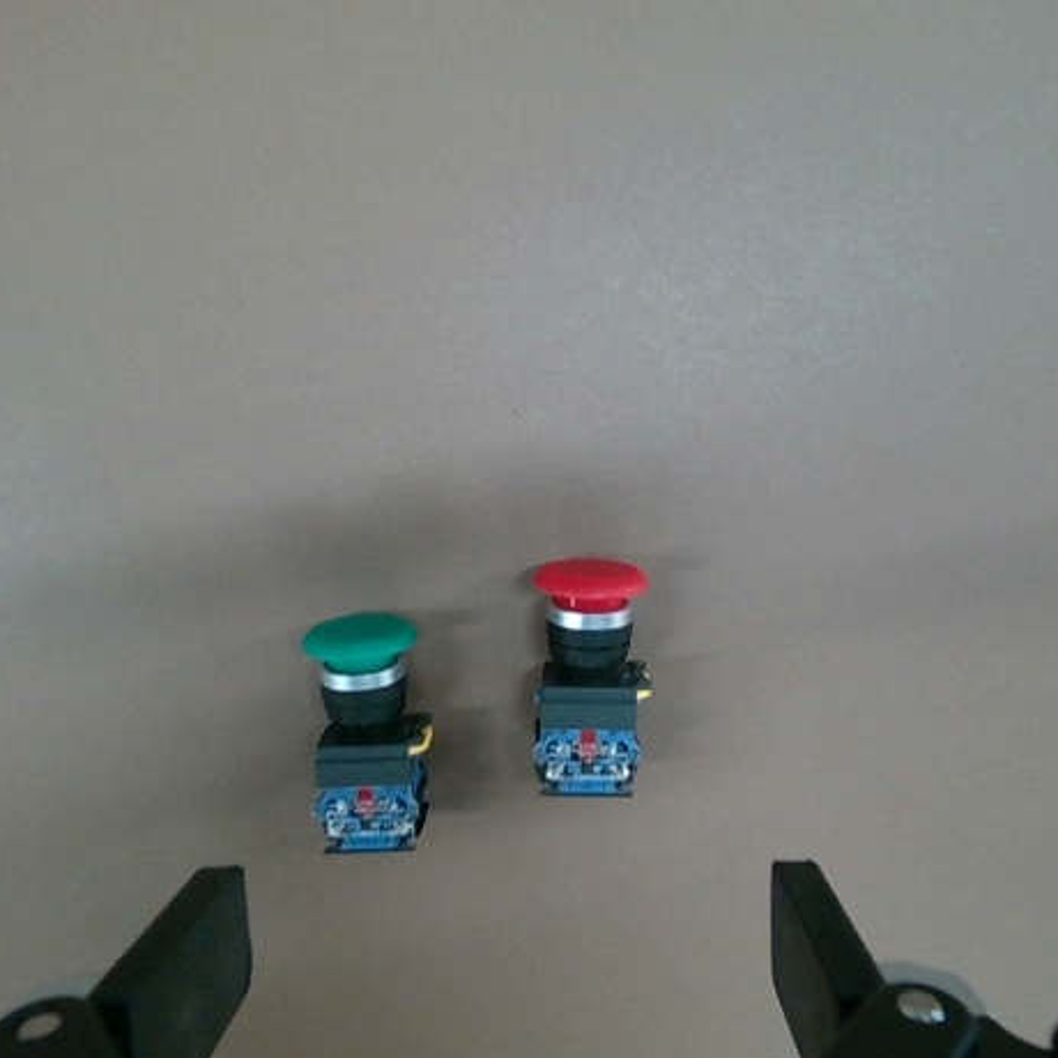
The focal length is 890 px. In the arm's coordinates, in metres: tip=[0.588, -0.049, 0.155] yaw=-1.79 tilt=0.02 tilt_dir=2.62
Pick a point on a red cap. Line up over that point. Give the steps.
Red cap: at (580, 585)
Spot straight below the gripper: (537, 662)
Gap right in the picture ≈ 0.016 m
Gap up in the picture ≈ 0.031 m
Picture right, in the arm's axes = (cos(yaw), sin(yaw)) = (cos(-1.79), sin(-1.79)) = (-0.217, -0.976)
Picture up, in the arm's axes = (-sin(yaw), cos(yaw)) = (0.976, -0.217)
Move = gap right * picture right + gap up * picture up = 0.016 * (-0.217, -0.976) + 0.031 * (0.976, -0.217) = (0.027, -0.022) m
New position = tip + move = (0.588, -0.049) + (0.027, -0.022) = (0.615, -0.071) m
Length of the move = sqrt(0.027^2 + (-0.022)^2) = 0.035 m
Lined up before moving (within 0.02 m)? 0.035 >= 0.02, so no
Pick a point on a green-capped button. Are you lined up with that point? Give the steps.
Green-capped button: at (362, 642)
Spot straight below the gripper: (537, 662)
Gap right in the picture ≈ -0.058 m
Gap up in the picture ≈ 0.012 m
Picture right, in the arm's axes = (cos(yaw), sin(yaw)) = (cos(-1.79), sin(-1.79)) = (-0.217, -0.976)
Picture up, in the arm's axes = (-sin(yaw), cos(yaw)) = (0.976, -0.217)
Move = gap right * picture right + gap up * picture up = -0.058 * (-0.217, -0.976) + 0.012 * (0.976, -0.217) = (0.024, 0.054) m
New position = tip + move = (0.588, -0.049) + (0.024, 0.054) = (0.612, 0.005) m
Length of the move = sqrt(0.024^2 + 0.054^2) = 0.059 m
Lined up (within 0.02 m)? 0.059 >= 0.02, so no
